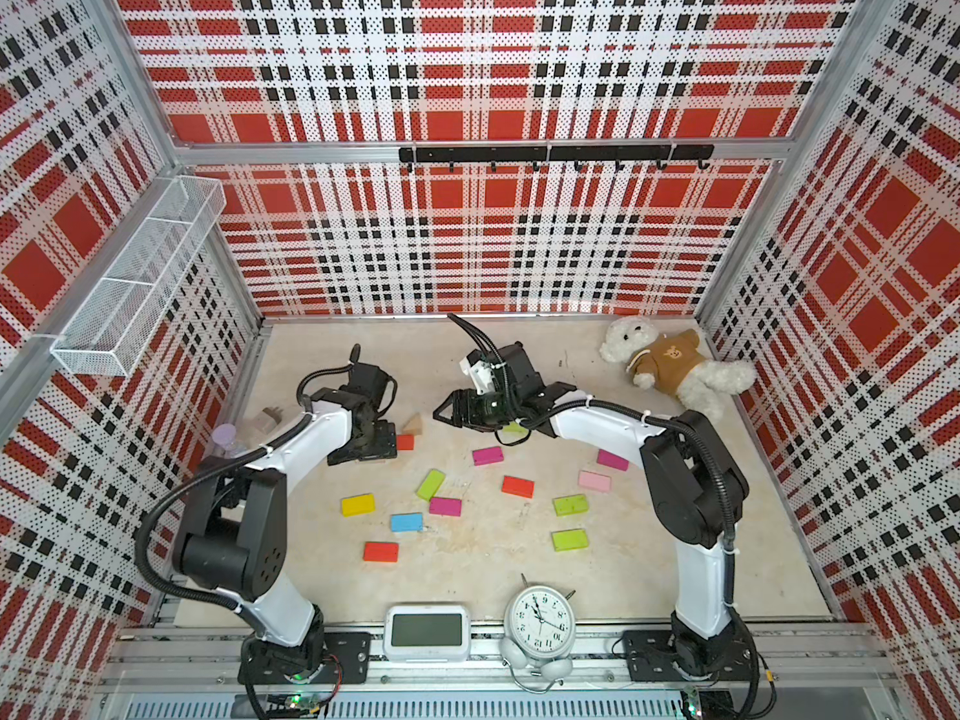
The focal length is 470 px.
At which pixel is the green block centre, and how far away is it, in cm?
(433, 481), 94.1 cm
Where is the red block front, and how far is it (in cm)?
(376, 552), 85.7 cm
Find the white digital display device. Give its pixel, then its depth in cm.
(433, 635), 73.4 cm
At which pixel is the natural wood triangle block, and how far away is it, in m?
(415, 424), 1.012 m
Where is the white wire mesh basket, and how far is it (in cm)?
(108, 334), 69.8 cm
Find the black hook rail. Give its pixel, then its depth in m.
(492, 158), 0.901 m
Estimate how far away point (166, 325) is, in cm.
92.0
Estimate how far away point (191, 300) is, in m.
1.00
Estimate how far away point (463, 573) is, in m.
0.84
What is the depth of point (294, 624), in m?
0.62
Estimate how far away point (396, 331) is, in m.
1.23
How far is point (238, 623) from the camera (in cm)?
53.1
